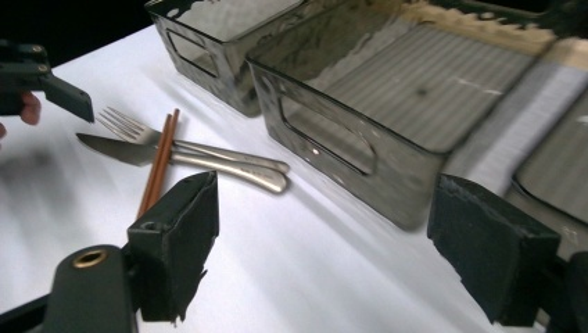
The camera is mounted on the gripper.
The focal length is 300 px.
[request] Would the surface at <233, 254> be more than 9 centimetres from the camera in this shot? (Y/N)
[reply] Y.
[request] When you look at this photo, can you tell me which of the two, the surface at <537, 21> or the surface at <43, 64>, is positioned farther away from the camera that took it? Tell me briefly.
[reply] The surface at <537, 21>.
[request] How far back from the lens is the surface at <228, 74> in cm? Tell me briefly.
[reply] Somewhere near 26.0 centimetres.
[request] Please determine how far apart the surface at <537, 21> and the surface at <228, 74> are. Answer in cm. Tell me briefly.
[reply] Roughly 29.4 centimetres.
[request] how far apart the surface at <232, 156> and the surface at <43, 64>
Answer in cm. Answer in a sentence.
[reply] They're about 16.7 centimetres apart.
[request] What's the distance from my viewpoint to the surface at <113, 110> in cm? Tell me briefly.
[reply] 32.8 centimetres from the camera.
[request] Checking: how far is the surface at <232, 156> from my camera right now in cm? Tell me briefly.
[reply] 25.2 centimetres.
